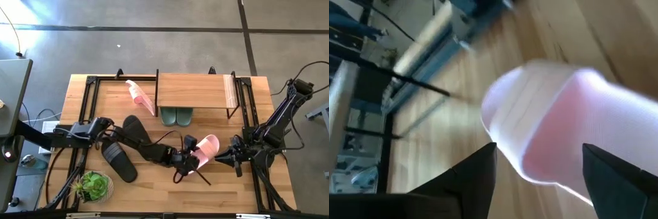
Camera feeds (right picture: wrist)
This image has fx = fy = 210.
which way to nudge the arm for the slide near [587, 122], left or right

Right, no doubt.

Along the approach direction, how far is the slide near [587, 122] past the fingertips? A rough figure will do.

Approx. 6 centimeters.

